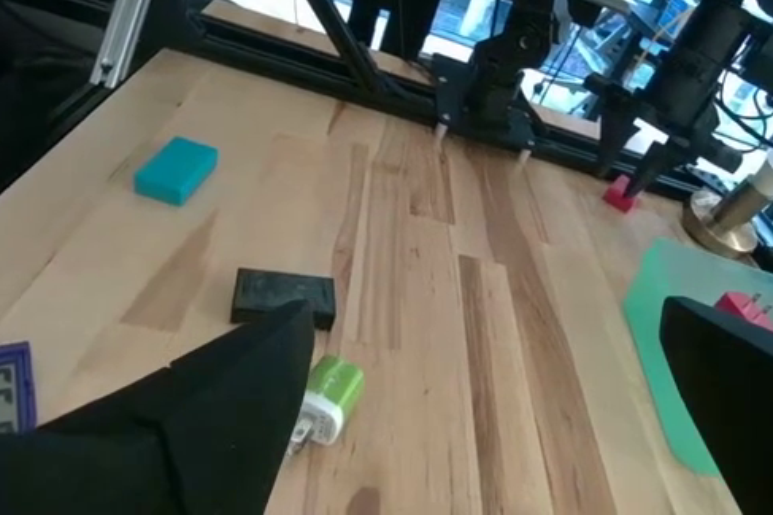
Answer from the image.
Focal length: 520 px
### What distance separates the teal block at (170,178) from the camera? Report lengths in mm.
Close to 368 mm.

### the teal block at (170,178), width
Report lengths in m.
I'd estimate 0.040 m.

